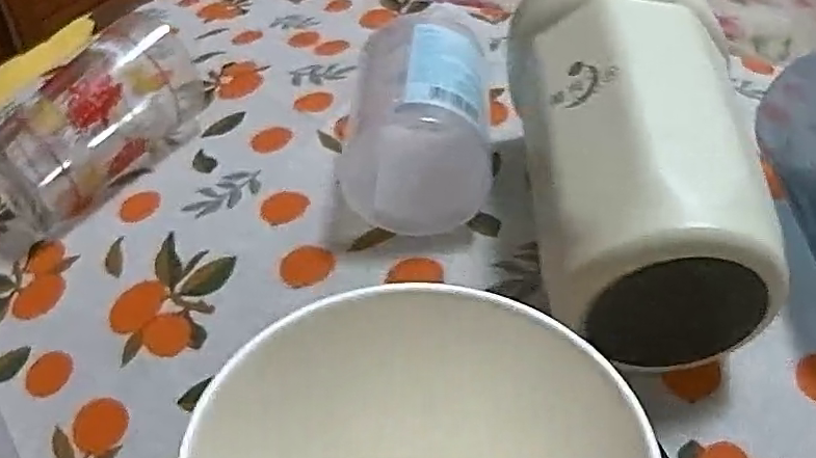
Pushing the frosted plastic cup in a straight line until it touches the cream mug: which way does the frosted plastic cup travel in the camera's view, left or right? right
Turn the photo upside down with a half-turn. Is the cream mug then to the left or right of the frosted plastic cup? left
